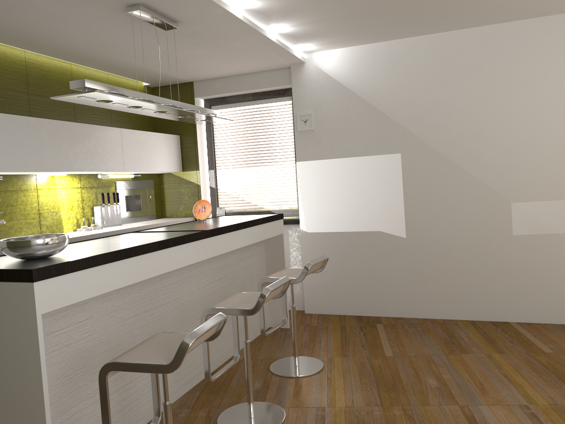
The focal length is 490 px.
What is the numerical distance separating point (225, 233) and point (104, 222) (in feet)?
5.85

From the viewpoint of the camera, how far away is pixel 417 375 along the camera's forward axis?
3.50 meters

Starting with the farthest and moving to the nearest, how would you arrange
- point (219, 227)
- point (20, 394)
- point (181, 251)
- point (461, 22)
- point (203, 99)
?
point (203, 99) → point (461, 22) → point (219, 227) → point (181, 251) → point (20, 394)

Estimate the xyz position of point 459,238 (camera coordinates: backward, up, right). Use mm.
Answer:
(-4698, -257, 1703)

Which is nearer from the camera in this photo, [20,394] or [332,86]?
[20,394]

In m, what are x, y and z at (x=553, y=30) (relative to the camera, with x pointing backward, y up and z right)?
(-4.29, 1.59, 2.37)

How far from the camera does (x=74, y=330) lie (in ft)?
8.20

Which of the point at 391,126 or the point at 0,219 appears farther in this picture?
the point at 391,126

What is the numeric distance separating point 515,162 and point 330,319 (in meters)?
2.33

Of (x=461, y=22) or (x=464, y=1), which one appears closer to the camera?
(x=464, y=1)

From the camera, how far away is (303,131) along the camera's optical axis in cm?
517

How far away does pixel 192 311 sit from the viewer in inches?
140

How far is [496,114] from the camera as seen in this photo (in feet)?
14.8

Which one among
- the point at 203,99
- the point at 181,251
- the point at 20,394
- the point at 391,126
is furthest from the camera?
the point at 203,99

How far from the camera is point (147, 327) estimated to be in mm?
3063

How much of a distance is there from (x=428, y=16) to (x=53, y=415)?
3.93m

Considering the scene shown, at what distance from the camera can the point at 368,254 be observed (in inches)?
198

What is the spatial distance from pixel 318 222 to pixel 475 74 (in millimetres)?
2077

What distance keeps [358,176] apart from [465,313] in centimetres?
169

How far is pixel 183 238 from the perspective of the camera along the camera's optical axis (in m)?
3.10

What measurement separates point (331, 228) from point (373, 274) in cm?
64

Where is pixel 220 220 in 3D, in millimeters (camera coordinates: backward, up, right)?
(-4344, -76, -551)

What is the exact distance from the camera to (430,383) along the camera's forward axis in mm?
3347
